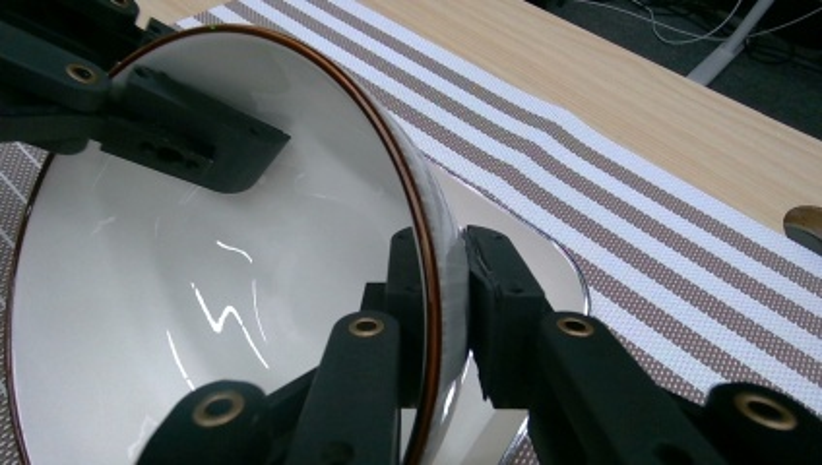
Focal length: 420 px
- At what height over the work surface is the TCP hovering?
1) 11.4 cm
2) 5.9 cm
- 2)
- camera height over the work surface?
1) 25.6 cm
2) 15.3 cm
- 2)
